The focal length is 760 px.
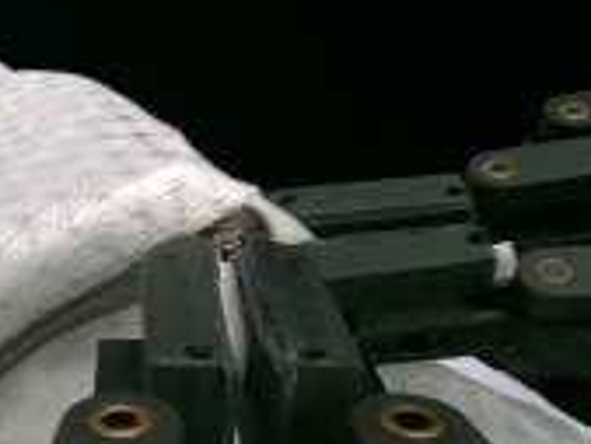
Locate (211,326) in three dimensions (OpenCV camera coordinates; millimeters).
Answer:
(-9, 12, 84)

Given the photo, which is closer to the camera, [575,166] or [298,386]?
[298,386]

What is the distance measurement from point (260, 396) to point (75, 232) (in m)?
0.04

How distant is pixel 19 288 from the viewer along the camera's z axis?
10.0 cm

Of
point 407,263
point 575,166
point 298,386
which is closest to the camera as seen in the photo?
point 298,386

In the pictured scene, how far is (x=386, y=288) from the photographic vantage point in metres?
0.15

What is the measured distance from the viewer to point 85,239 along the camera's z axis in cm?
10.7

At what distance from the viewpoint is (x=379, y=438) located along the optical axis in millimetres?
70

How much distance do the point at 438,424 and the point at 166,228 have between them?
58mm

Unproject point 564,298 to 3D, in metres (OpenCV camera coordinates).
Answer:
(0.045, 0.013, 0.140)

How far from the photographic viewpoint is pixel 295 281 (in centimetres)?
9.4

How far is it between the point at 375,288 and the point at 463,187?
0.144ft

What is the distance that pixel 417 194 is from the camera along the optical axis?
0.578ft

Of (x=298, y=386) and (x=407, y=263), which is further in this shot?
(x=407, y=263)

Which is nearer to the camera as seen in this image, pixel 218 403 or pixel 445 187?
pixel 218 403

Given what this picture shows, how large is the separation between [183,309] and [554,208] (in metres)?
0.11

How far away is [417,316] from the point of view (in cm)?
15.0

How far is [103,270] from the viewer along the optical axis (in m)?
0.11

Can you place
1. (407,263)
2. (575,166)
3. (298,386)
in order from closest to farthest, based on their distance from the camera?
(298,386) < (407,263) < (575,166)

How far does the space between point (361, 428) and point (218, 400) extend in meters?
0.01

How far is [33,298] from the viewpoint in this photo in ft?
0.34

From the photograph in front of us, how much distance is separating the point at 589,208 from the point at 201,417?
0.12 meters

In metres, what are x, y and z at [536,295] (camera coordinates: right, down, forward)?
(0.041, 0.013, 0.144)
